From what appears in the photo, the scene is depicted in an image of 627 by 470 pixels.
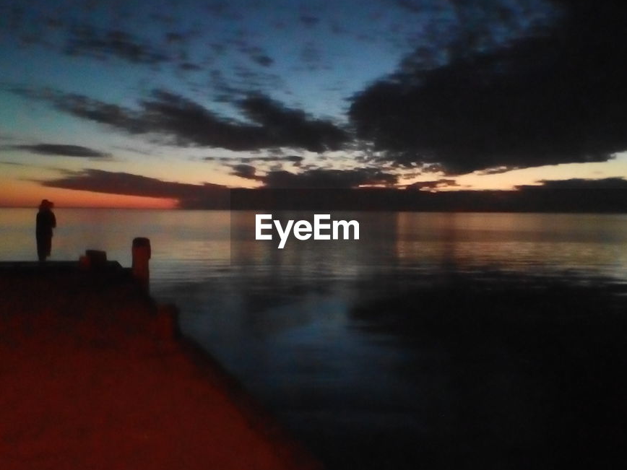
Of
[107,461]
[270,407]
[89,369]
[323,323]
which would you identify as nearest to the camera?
[107,461]

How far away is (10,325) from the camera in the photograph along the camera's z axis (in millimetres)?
12520

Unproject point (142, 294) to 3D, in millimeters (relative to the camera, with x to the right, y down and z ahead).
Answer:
(-3647, 1287, 16487)

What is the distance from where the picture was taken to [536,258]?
4961cm

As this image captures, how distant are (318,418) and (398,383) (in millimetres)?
2851

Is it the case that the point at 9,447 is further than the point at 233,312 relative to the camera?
No

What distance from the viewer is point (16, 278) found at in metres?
19.3

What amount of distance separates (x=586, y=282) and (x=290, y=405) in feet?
77.9

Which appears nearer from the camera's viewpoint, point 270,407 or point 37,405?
point 37,405

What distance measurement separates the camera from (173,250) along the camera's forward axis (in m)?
55.8

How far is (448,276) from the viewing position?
3660 centimetres

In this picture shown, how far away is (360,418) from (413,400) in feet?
4.87

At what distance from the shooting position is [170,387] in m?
8.71

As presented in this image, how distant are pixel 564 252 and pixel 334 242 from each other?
2353cm

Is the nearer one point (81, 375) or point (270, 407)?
point (81, 375)

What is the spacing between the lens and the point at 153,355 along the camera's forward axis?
10.4 m

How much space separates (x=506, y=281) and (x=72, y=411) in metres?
28.5

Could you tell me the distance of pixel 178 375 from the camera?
30.5 feet

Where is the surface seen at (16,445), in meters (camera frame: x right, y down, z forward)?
(-2.50, 1.78, 6.59)

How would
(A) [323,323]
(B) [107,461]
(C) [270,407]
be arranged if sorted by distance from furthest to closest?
(A) [323,323] > (C) [270,407] > (B) [107,461]

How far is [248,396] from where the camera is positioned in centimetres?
831

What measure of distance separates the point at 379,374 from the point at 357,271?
23777mm

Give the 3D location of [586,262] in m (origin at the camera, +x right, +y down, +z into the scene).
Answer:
(16.95, 1.72, 45.64)
